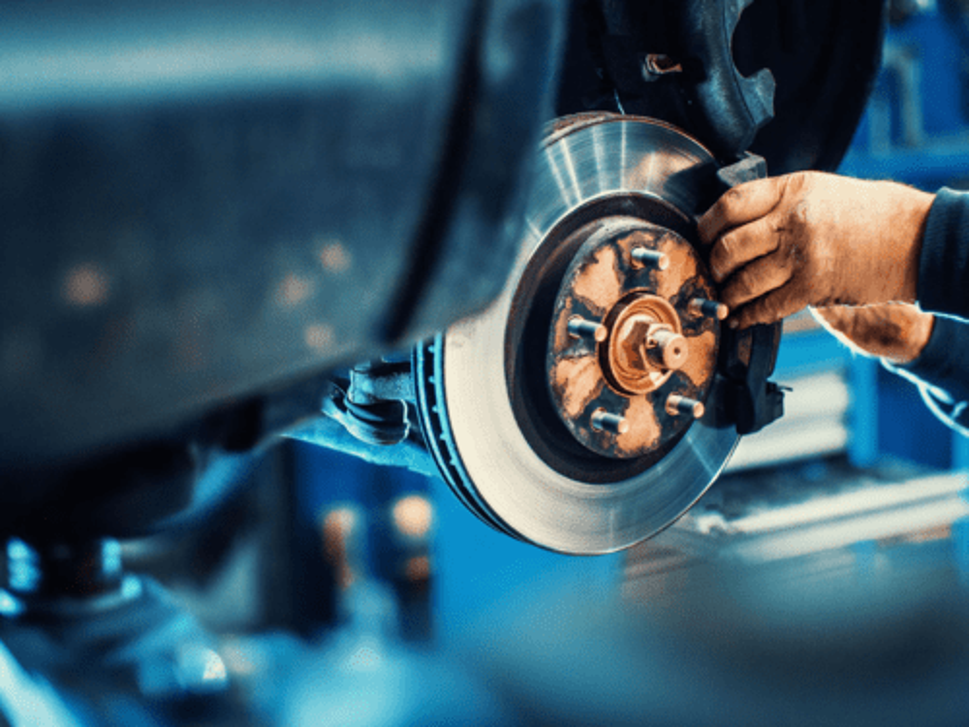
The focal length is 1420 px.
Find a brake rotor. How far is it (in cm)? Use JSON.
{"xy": [590, 351], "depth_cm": 88.9}
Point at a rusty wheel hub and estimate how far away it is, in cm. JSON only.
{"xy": [632, 338], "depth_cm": 89.1}
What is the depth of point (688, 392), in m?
0.931
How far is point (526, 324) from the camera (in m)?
0.885
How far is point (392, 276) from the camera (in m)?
0.642
